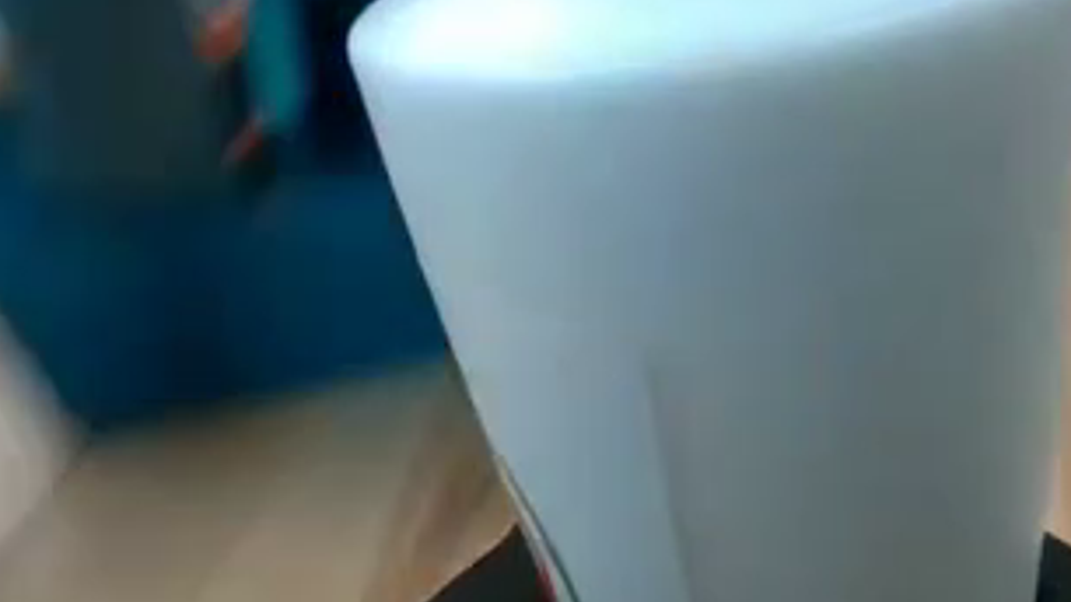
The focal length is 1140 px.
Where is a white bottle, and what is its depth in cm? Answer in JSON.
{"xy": [726, 82], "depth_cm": 5.8}
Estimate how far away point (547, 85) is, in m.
0.060
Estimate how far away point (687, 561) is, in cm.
7.4
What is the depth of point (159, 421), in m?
0.313
